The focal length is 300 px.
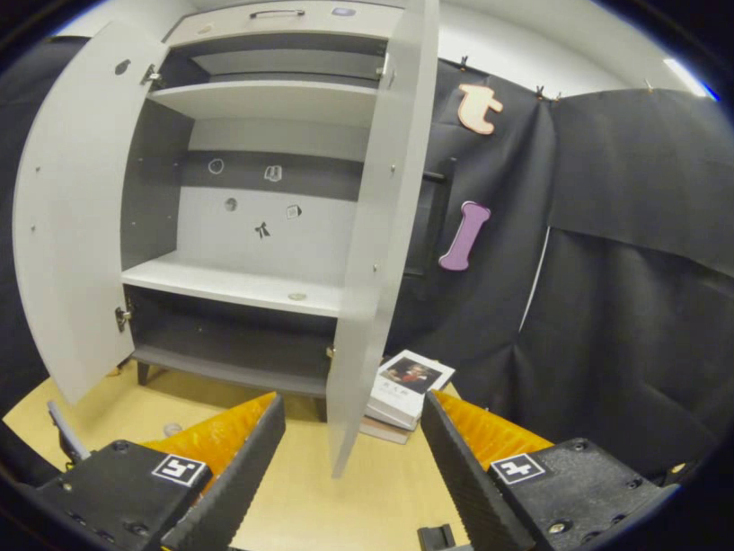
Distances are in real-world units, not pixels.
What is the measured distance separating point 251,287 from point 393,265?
39.7 centimetres

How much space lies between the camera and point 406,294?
107.3 cm

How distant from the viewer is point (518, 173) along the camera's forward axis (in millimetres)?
952

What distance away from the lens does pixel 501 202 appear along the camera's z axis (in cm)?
98.6

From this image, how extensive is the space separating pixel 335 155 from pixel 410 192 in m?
0.525

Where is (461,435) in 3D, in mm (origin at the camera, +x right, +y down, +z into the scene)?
(40, 73, 95)

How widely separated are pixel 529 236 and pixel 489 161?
368mm

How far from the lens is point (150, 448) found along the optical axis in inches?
2.32

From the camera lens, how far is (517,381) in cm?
107.8

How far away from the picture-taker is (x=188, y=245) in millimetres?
672

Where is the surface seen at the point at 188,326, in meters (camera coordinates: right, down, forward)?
(-0.480, 0.154, 0.657)

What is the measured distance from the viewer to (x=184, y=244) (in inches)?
26.34

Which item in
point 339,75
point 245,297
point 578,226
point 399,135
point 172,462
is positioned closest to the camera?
point 172,462

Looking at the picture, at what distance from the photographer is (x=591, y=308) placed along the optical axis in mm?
763

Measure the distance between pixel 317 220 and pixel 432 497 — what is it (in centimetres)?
76.5

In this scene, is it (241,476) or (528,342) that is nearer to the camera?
(241,476)

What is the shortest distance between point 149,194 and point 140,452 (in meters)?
0.644

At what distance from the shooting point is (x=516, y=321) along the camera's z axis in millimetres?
1103

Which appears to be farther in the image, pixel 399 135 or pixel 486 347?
pixel 486 347

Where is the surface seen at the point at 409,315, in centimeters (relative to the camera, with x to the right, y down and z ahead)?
(16.5, 17.2, 109.7)

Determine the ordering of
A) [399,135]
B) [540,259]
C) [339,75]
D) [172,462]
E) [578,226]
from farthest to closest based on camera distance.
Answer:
[540,259] → [578,226] → [339,75] → [399,135] → [172,462]

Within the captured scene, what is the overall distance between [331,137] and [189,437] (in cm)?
71.4
